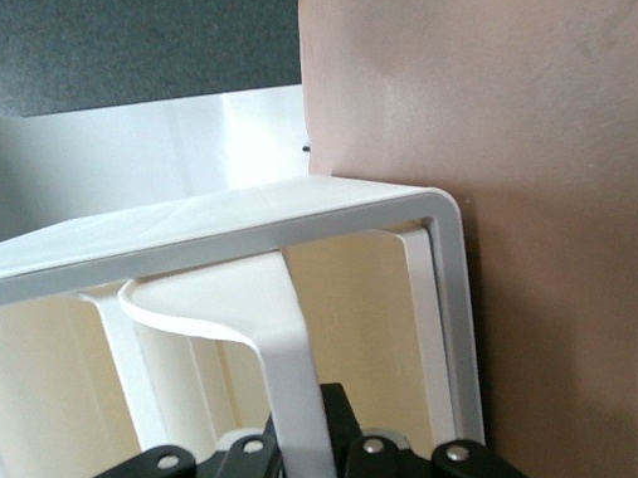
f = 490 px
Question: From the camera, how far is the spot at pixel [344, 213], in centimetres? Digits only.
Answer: 20.6

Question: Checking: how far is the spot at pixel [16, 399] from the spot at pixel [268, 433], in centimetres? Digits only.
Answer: 15.9

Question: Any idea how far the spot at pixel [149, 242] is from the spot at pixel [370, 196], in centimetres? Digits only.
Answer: 9.7

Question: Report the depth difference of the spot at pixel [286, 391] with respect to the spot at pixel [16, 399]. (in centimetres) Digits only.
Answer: -10.0

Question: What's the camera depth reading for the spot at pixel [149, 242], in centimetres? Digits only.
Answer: 20.8

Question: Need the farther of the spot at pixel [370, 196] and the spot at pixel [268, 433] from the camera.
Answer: spot at pixel [370, 196]

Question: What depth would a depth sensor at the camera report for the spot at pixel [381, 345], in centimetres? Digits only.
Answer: 28.0

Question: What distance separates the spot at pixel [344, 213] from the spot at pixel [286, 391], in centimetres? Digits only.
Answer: 9.7

